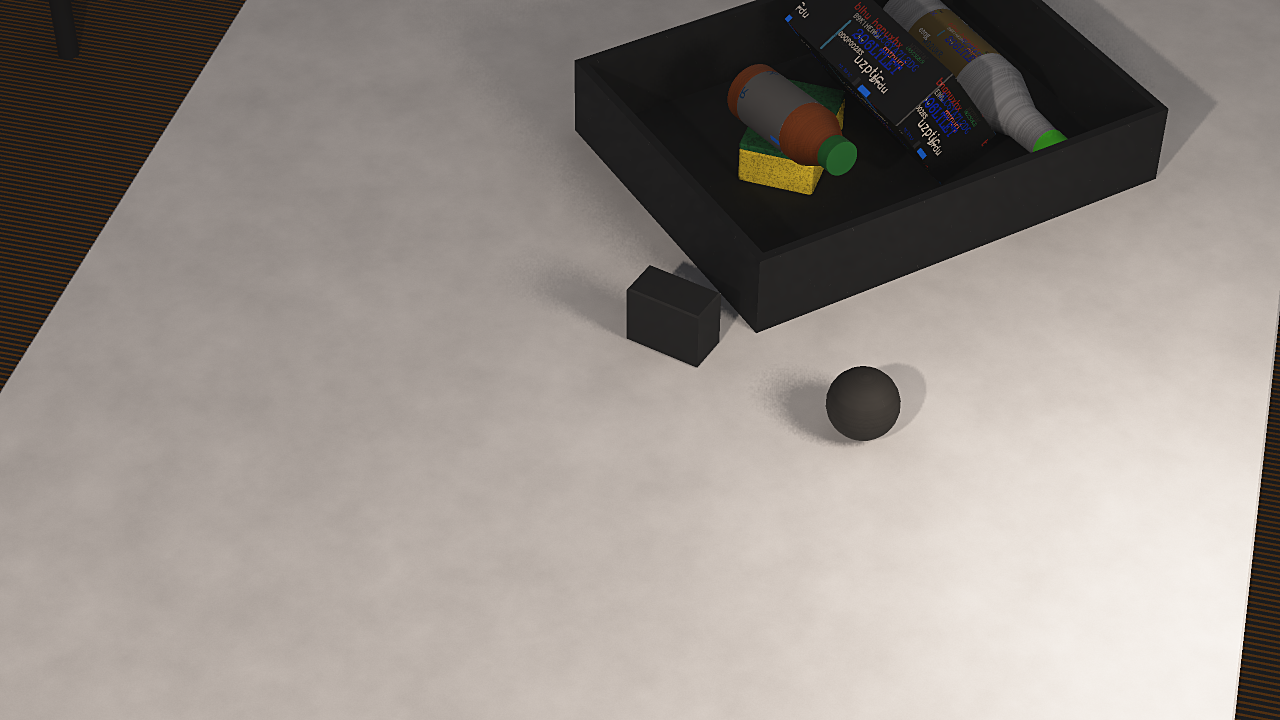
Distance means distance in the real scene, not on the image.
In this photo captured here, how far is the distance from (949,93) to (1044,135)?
0.10 metres

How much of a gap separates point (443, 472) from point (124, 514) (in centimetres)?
23.7

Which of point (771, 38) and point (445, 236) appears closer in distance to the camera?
point (445, 236)

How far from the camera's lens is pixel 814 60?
92.28 inches

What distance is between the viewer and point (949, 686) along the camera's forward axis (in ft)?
5.96

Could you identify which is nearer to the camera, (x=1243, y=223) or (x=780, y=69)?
(x=1243, y=223)

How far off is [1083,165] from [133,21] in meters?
1.72

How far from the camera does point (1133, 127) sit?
7.117 ft

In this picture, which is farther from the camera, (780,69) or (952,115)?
(780,69)

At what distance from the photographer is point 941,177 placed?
2.21 metres

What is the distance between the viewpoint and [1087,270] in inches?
84.30

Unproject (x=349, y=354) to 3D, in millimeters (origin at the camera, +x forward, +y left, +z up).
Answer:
(2060, 229, 4)

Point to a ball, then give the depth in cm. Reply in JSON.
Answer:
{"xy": [863, 403], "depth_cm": 195.5}

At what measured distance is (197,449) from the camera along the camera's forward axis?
78.02 inches

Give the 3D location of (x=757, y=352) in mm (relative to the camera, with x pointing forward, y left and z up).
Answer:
(2066, -93, 6)

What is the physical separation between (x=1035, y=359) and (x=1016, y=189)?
0.16 meters

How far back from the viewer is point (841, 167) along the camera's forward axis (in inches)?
83.13

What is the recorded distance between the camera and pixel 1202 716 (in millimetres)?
1800
